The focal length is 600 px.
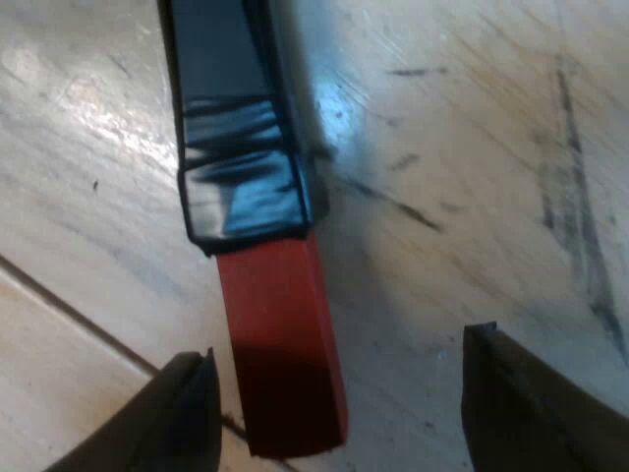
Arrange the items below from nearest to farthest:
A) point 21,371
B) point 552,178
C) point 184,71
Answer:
point 184,71 < point 552,178 < point 21,371

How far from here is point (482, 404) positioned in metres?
0.110

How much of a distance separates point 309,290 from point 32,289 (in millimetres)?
78

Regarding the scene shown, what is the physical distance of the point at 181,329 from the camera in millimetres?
152

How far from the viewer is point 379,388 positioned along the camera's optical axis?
0.492ft

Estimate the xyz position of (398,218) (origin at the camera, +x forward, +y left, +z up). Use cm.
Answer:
(14.0, -1.8, 0.7)

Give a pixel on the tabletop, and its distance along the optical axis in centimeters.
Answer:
(69, 315), 15.5 centimeters

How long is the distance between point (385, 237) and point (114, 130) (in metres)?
0.069

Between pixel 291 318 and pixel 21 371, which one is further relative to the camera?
pixel 21 371

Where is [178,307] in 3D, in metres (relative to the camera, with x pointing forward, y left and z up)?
(0.151, 0.036, -0.015)

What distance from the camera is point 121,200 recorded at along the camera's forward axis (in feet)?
0.480

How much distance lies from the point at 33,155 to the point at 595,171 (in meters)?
0.130

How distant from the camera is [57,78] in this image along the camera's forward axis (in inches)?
5.57

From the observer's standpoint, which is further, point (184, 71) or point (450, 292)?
point (450, 292)

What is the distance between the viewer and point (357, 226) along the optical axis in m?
0.141

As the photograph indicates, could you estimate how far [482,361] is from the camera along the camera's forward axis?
0.353 feet

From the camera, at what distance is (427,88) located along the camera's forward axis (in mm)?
133
